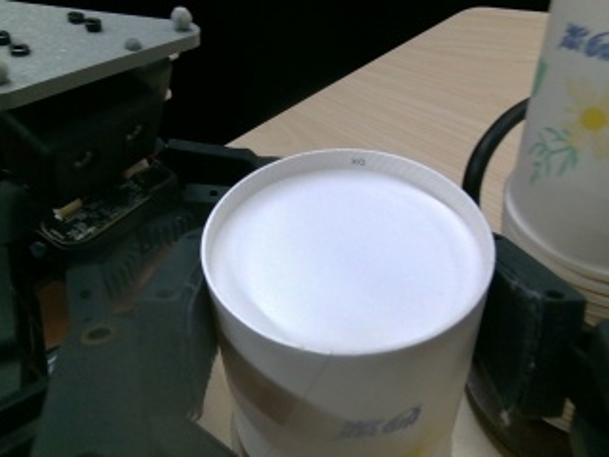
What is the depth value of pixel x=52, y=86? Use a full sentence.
Measured from the camera, pixel x=52, y=86 is 10.1 cm away.
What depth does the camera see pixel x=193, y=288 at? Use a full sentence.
The estimated depth of pixel x=193, y=288 from the camera is 7.5 cm.
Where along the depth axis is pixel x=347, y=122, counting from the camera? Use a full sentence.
The camera sees pixel x=347, y=122 at a depth of 43.4 cm.
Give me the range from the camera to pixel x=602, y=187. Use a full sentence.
The z-distance from the camera to pixel x=602, y=187 is 10.1 cm.
